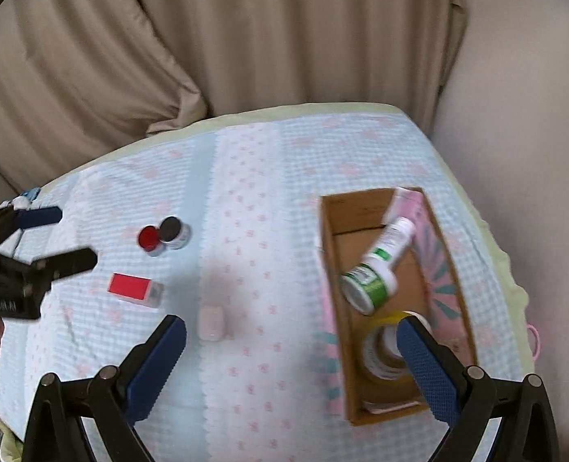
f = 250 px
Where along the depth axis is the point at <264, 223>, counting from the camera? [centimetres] Approx. 48.5 cm
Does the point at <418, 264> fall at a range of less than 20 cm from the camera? No
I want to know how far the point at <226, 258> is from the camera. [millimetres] Approx. 451 mm
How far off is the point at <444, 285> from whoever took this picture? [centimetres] Approx. 29.6 cm
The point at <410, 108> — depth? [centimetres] Approx. 76.1 cm
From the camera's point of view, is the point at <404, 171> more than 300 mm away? Yes
